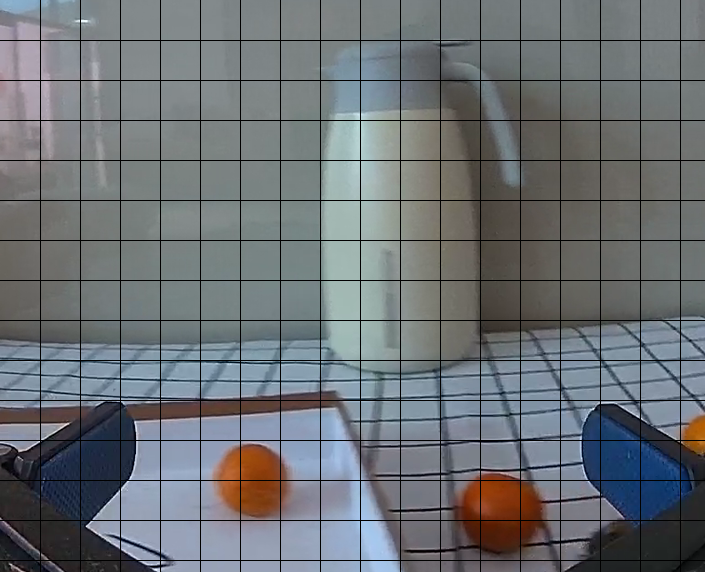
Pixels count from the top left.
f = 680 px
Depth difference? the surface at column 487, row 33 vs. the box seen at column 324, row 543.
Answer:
29 cm
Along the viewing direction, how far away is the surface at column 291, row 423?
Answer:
42 cm
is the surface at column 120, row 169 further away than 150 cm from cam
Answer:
No
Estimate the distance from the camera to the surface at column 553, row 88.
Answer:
63 cm
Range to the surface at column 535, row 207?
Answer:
66 cm
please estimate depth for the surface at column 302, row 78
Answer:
65 cm
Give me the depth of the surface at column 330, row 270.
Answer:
59 cm
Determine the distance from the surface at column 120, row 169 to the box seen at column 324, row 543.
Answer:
49 cm
